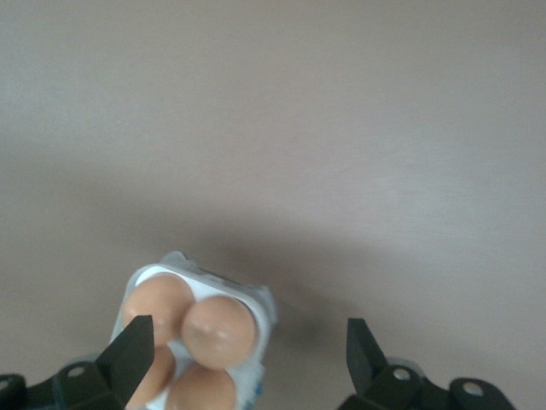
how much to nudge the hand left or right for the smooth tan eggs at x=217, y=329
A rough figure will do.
2 centimetres left
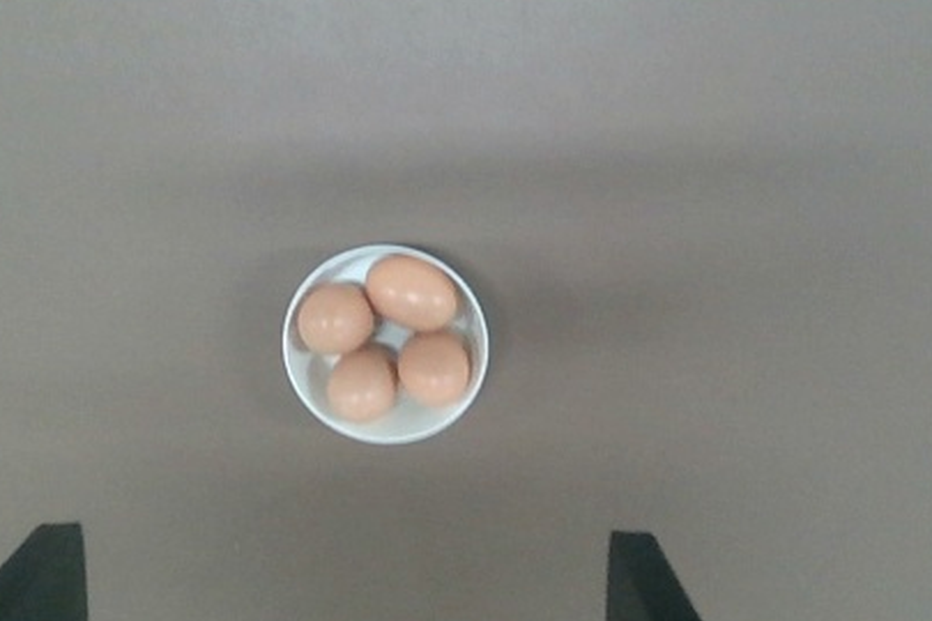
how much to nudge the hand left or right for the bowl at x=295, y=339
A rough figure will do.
6 centimetres left
